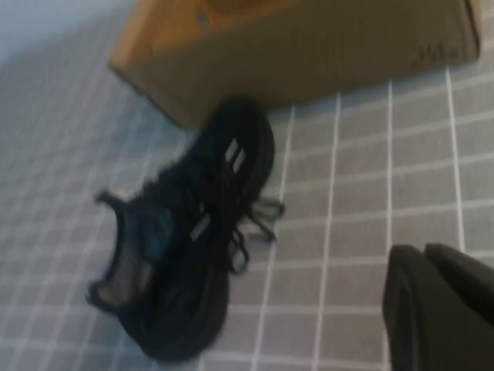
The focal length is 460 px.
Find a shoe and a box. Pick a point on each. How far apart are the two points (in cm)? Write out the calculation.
Shoe: pixel (181, 243), depth ≈ 38.8 cm
Box: pixel (189, 53), depth ≈ 42.6 cm
Gap across the image ≈ 16.9 cm
Depth gap = 42.6 - 38.8 = 3.8 cm
Distance = √(gap across the image² + depth gap²) = √(16.9² + 3.8²) = 17.3 cm
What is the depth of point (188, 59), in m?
0.433
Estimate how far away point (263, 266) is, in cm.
39.1
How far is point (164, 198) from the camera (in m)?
0.395
